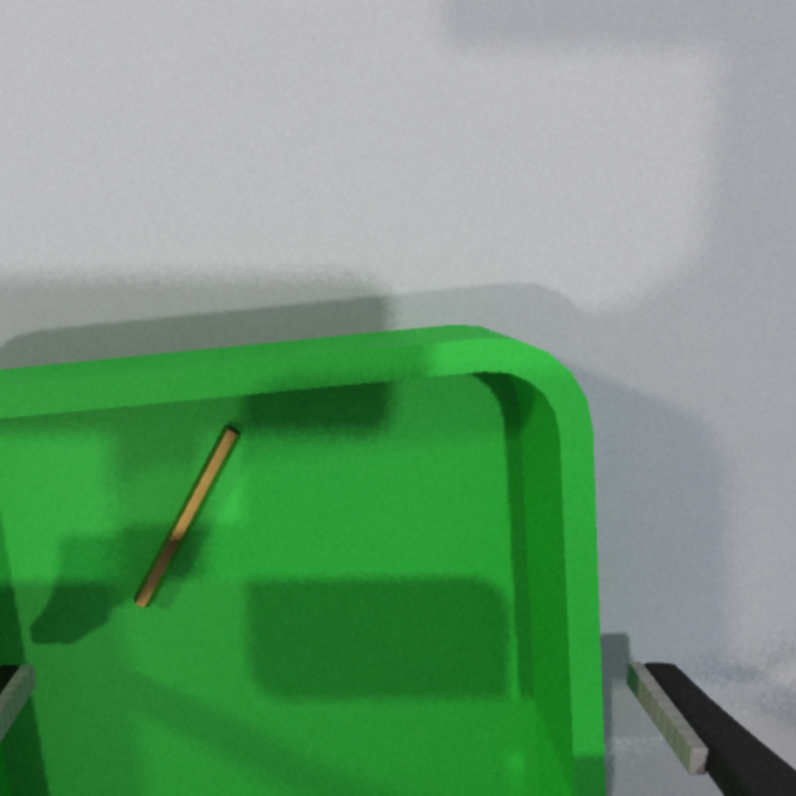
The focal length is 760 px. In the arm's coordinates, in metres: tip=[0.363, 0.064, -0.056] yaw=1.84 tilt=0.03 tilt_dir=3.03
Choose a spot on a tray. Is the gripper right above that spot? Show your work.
Tray: pixel (292, 587)
Spot straight below the gripper: (325, 642)
Gap right in the picture ≈ -0.007 m
Gap up in the picture ≈ 0.010 m
Picture right, in the arm's axes = (cos(yaw), sin(yaw)) = (cos(1.84), sin(1.84)) = (-0.266, 0.964)
Picture up, in the arm's axes = (-sin(yaw), cos(yaw)) = (-0.964, -0.266)
Move = gap right · picture right + gap up · picture up = -0.007 · (-0.266, 0.964) + 0.010 · (-0.964, -0.266) = (-0.008, -0.009) m
Goal = tip + move = (0.363, 0.064) + (-0.008, -0.009) = (0.355, 0.055) m
Length of the move = √((-0.008)² + (-0.009)²) = 0.012 m
Lined up (within 0.02 m)? 0.012 < 0.02, so yes
